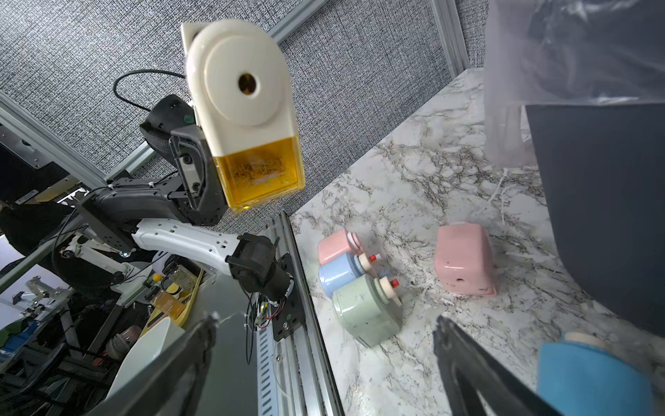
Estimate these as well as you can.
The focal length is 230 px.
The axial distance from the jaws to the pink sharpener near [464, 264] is 6 in.
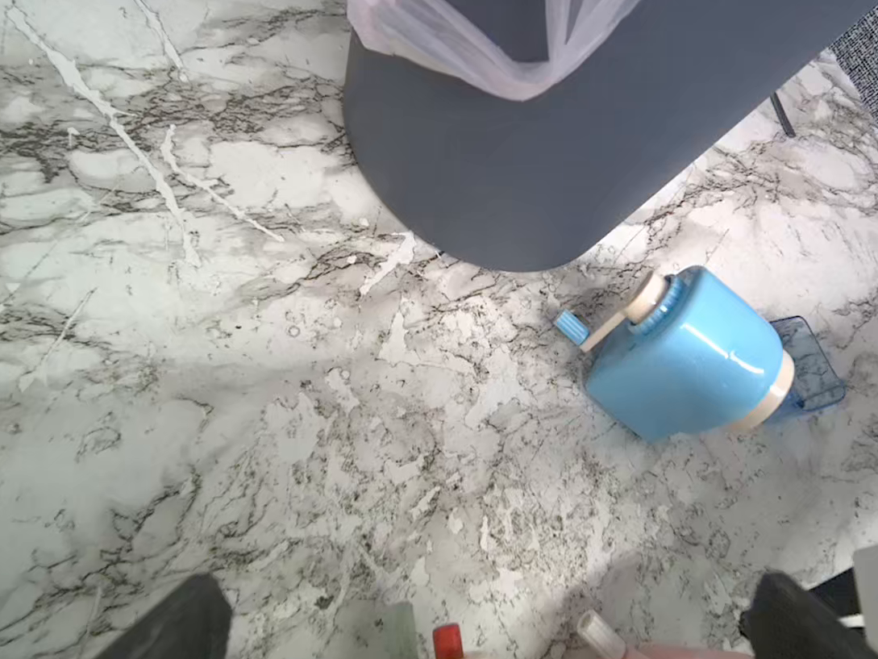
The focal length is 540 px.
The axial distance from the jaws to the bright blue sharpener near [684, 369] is 6 in.
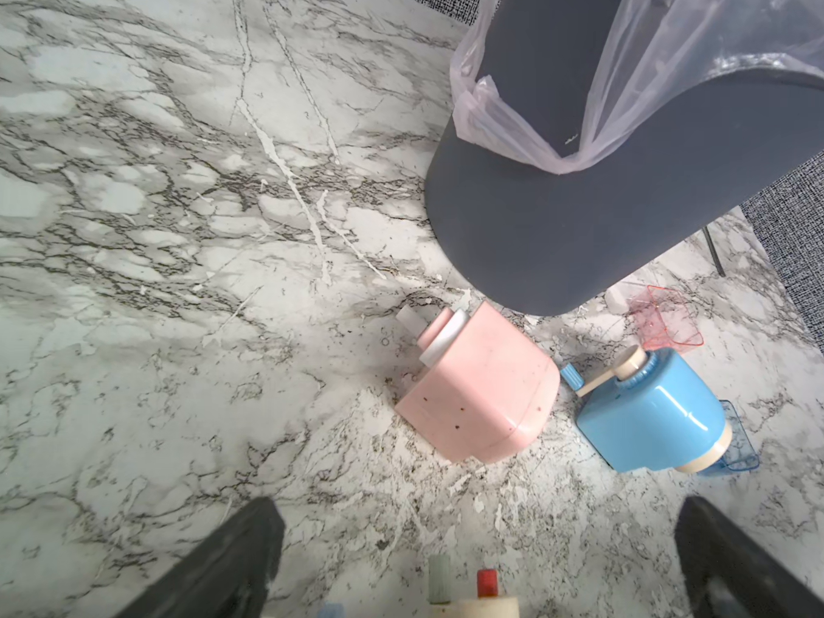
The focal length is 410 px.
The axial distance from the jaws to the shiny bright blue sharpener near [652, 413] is 5 in.
